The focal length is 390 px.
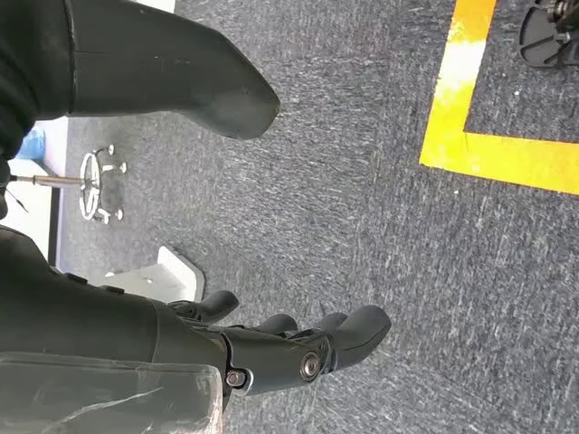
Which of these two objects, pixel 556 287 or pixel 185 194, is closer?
pixel 556 287

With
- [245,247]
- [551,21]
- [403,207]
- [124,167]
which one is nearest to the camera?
[551,21]

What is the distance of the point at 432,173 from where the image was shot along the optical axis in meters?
0.549

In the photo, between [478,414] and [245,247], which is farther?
[245,247]

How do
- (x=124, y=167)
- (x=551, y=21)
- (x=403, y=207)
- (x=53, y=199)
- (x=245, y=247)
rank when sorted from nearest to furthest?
(x=551, y=21) < (x=403, y=207) < (x=245, y=247) < (x=124, y=167) < (x=53, y=199)

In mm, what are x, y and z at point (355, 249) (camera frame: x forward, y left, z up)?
(644, -107, -53)

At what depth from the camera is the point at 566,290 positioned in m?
0.438

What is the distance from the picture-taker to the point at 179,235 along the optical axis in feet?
3.514

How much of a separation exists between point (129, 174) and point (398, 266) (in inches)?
41.21

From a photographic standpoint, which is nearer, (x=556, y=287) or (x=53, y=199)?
(x=556, y=287)

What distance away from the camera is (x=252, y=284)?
83.8 cm

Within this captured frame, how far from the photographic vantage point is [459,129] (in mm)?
521

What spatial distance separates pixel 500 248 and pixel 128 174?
1.192 m

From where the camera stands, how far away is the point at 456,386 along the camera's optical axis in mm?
523

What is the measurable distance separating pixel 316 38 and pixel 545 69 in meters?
0.383

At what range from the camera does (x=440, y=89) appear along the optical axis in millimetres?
540

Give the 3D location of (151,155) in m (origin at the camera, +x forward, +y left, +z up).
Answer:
(1.195, 0.428, 0.189)

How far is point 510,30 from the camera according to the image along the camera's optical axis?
0.475 meters

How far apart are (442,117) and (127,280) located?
32.91 inches

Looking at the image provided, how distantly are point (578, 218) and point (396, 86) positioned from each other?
0.970ft

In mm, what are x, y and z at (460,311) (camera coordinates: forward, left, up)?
(521, -226, -126)

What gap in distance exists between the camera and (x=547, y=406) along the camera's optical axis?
0.450m

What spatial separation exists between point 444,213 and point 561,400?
0.250 meters
